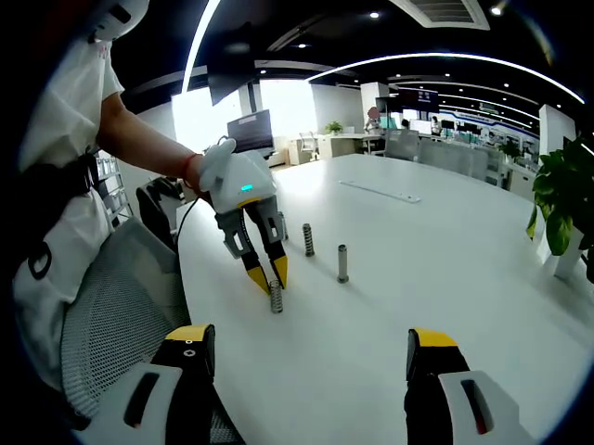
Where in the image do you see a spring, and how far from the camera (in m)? (276, 297), 0.26 m
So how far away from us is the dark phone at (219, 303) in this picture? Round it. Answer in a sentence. I can't find the dark phone in this picture.
